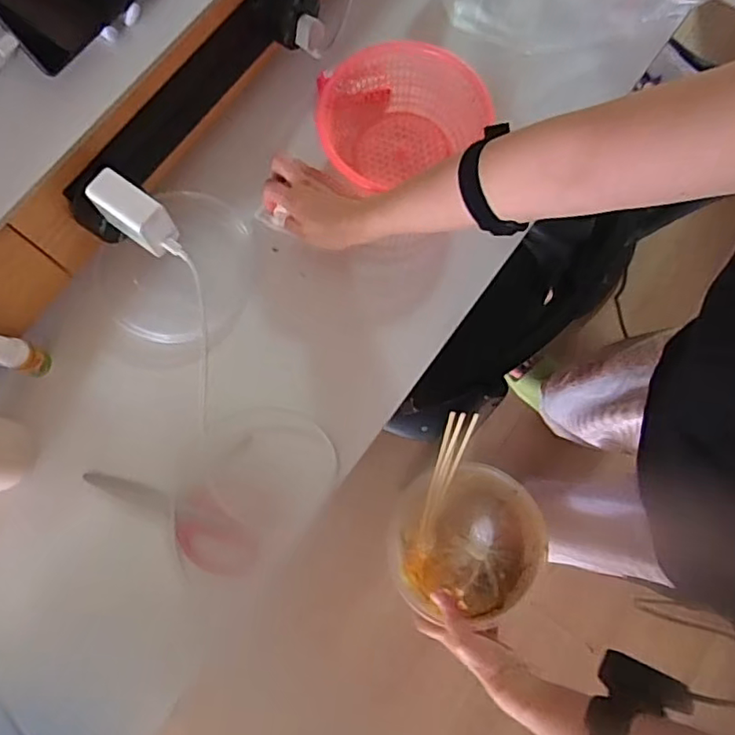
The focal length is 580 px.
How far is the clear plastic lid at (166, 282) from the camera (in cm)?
64.4
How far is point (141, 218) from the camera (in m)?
0.50
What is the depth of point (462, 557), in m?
0.63
